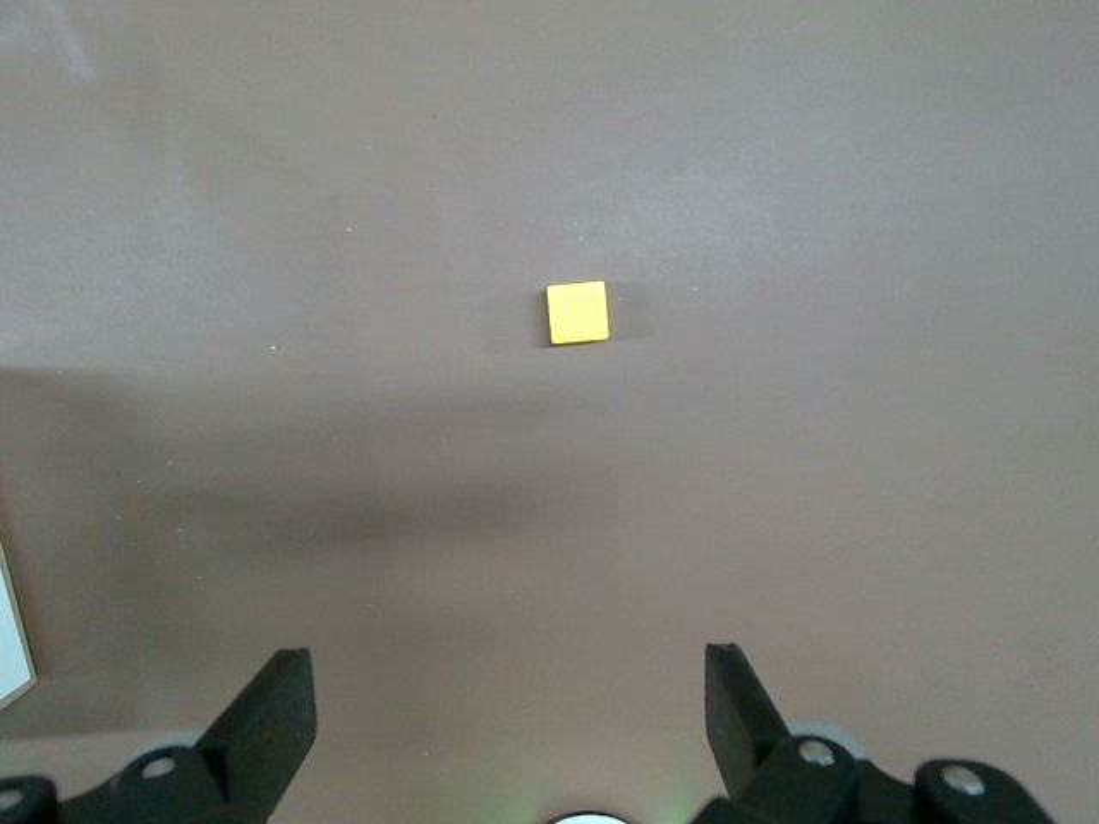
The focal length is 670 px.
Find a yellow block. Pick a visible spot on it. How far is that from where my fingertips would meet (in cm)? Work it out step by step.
Where the fingertips would meet: pixel (510, 656), depth ≈ 16.4 cm
Yellow block: pixel (577, 304), depth ≈ 58.0 cm
Ahead = object depth - fingertip depth = 58.0 - 16.4 = 41.6 cm
Right of the fingertips ≈ 3.2 cm
Down from the fingertips ≈ -15.6 cm
Straight-line distance = √(ahead² + right² + down²) = √(41.6² + 3.2² + (-15.6)²) = 44.5 cm
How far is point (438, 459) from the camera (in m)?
0.652
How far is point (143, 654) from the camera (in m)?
0.707
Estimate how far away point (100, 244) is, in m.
0.630
